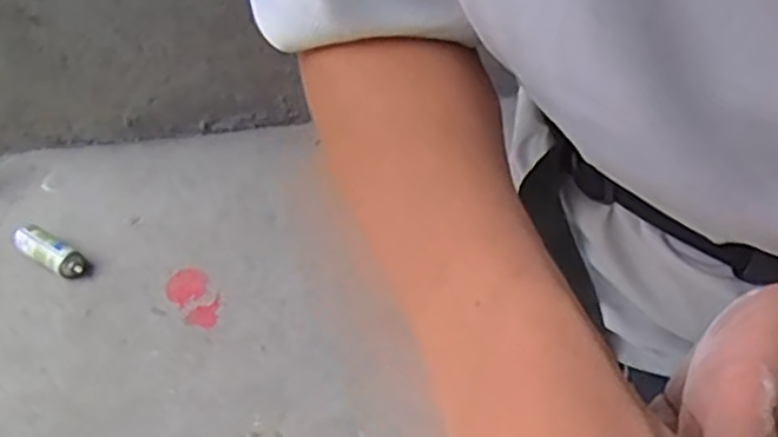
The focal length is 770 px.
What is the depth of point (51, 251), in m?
1.69
